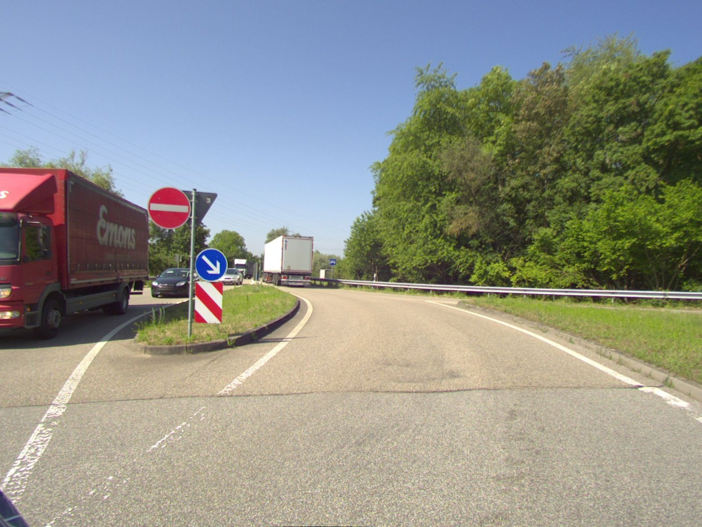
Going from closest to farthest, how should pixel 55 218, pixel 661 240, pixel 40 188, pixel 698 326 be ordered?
pixel 40 188 < pixel 55 218 < pixel 698 326 < pixel 661 240

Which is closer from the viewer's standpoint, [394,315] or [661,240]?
[394,315]

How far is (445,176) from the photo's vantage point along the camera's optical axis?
113 feet

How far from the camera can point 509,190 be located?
35357 millimetres

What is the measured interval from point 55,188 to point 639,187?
32.5 metres

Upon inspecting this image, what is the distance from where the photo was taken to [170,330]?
932 centimetres

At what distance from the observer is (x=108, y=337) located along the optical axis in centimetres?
930

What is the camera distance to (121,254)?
1334cm

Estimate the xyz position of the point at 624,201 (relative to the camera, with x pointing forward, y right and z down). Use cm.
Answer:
(2634, 1577, -346)

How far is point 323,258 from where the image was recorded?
33.9 meters

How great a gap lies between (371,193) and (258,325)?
39.7 meters

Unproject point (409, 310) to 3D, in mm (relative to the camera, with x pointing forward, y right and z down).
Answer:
(16245, 2135, 1690)

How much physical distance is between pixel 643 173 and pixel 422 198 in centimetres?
1427

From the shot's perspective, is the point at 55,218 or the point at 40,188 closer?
the point at 40,188

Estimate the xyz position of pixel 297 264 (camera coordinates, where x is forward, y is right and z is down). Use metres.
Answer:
(33.56, -4.17, 0.08)

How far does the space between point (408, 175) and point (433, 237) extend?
16.3 feet

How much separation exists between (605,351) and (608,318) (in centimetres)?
455

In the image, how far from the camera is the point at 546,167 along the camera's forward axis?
33.2 metres

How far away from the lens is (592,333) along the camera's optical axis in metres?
9.19

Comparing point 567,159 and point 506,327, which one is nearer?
point 506,327

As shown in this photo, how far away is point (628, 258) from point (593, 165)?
9.13 metres

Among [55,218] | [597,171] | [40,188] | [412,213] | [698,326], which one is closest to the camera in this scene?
[40,188]

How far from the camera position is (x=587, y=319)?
12585mm
